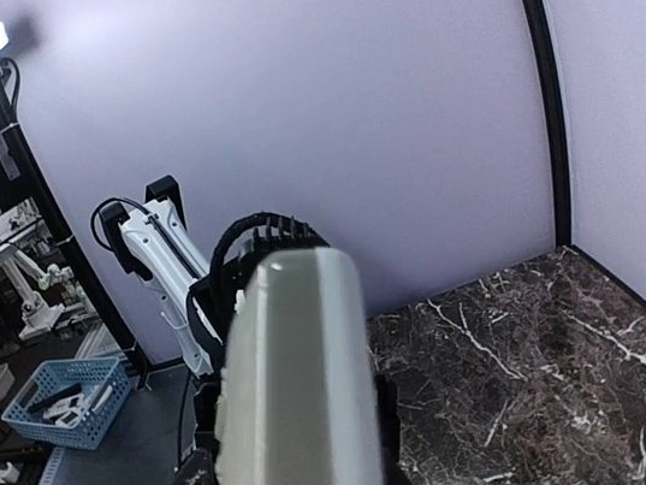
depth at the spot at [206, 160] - 27.7 inches.
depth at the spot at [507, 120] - 29.5 inches.
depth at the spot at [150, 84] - 25.0 inches.
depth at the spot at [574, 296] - 26.5 inches.
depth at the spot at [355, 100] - 27.6 inches.
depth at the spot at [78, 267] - 29.0 inches.
